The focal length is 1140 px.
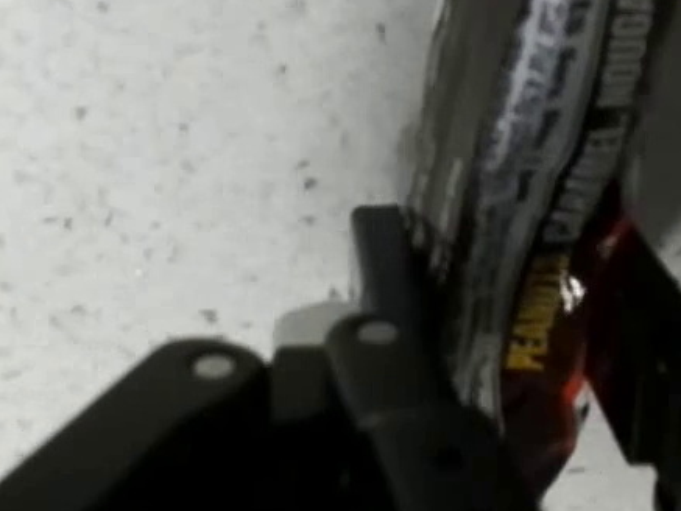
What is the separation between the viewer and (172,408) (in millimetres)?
113

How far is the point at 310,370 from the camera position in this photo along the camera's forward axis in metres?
0.131

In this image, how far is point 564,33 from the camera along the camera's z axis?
12.6cm

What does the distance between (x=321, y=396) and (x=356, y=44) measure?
2.43 inches

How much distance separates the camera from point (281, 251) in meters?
0.187

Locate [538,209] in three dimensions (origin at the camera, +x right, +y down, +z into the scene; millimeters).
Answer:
(24, -6, 140)

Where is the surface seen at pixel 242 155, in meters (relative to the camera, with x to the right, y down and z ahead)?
(-0.015, -0.016, 0.177)

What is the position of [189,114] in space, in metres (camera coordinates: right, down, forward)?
(-0.023, -0.022, 0.173)

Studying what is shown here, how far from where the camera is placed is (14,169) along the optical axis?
0.584 ft

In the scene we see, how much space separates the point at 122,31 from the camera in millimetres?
165

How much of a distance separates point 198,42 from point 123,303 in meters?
0.050

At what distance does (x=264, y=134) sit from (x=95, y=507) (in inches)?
3.38

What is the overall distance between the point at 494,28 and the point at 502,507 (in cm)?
6.1

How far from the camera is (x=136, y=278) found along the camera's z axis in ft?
0.621

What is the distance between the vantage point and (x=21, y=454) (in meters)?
0.211

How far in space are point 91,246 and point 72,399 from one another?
0.108 feet

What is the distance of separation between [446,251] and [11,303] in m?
0.084

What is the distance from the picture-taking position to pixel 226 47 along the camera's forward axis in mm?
167
